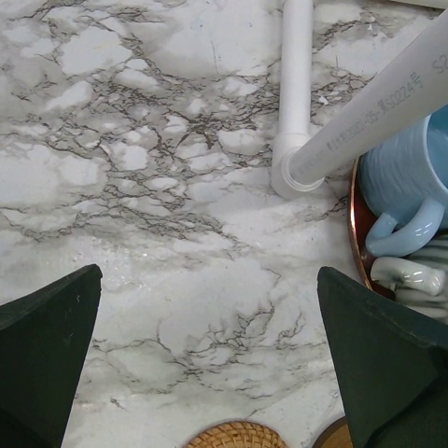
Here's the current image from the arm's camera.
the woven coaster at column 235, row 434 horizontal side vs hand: right
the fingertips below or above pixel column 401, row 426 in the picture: above
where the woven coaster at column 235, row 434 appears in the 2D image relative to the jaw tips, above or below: below
